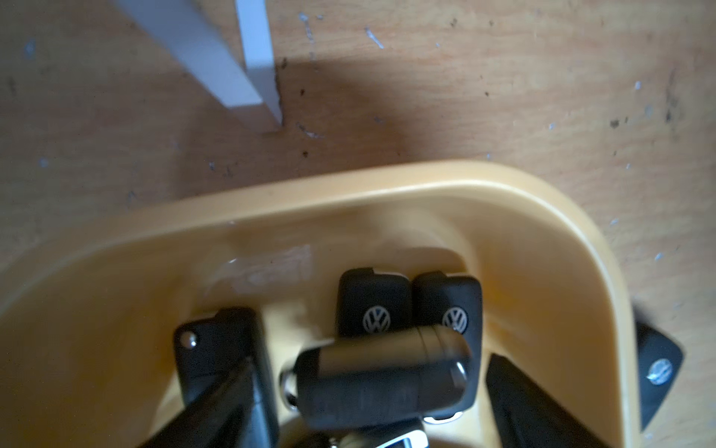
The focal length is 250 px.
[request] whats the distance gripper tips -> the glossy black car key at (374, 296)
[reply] Something like 2.5cm.
